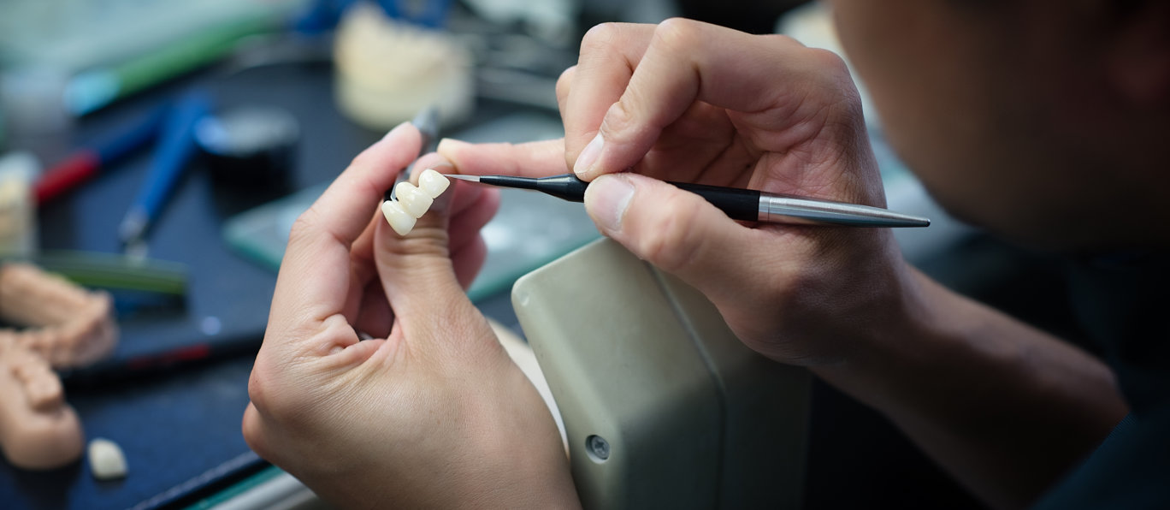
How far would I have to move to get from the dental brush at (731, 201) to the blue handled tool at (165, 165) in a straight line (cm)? 37.3 centimeters
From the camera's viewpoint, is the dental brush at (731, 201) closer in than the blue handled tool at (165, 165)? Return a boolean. true
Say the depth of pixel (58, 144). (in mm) 628 millimeters
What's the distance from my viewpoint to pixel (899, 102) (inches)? 14.3 inches
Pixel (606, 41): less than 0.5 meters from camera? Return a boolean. true
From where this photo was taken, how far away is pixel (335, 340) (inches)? 14.3 inches
